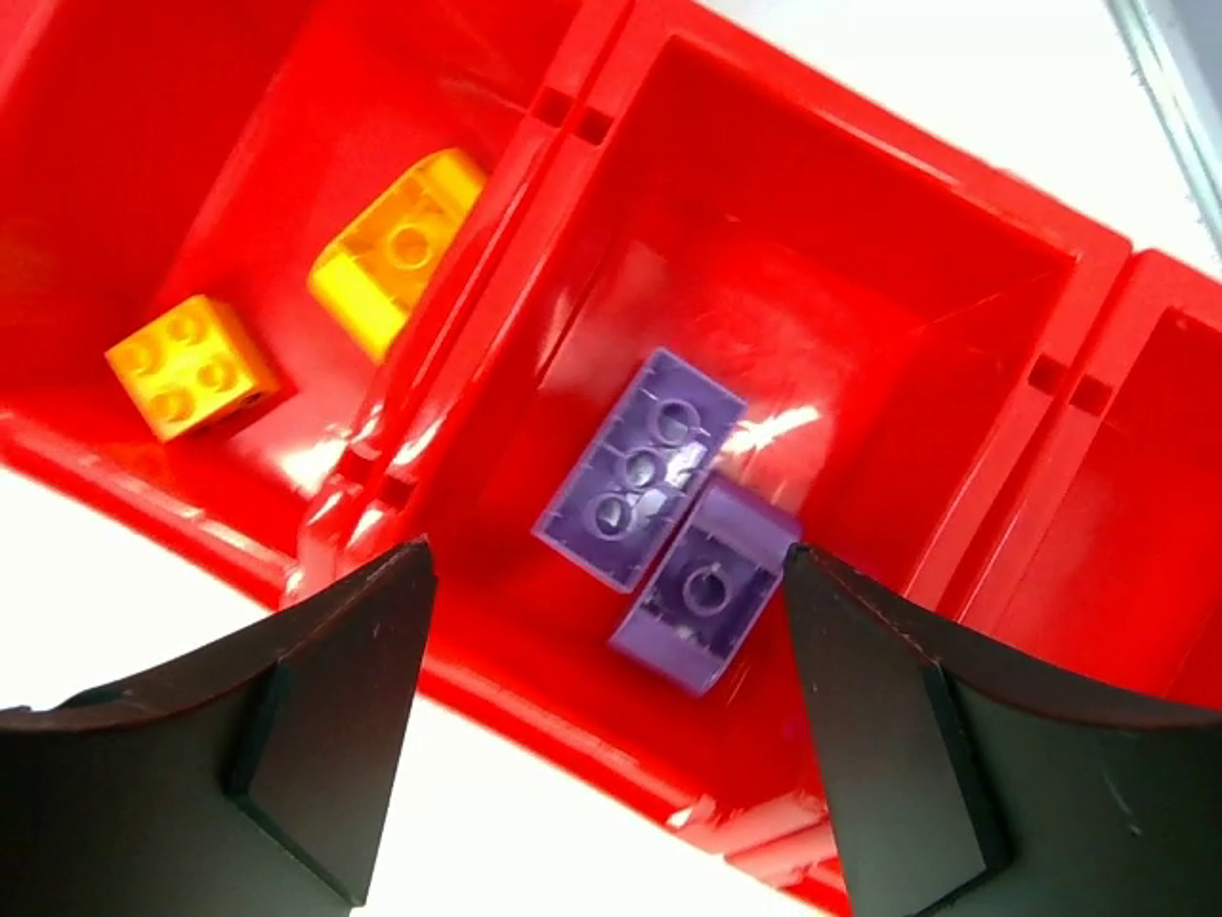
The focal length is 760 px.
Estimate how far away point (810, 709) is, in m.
0.131
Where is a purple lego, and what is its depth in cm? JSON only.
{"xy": [608, 520], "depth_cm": 21.3}
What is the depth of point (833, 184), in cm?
17.9
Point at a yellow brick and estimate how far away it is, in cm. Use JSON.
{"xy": [188, 367], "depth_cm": 21.4}
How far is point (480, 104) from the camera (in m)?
0.235
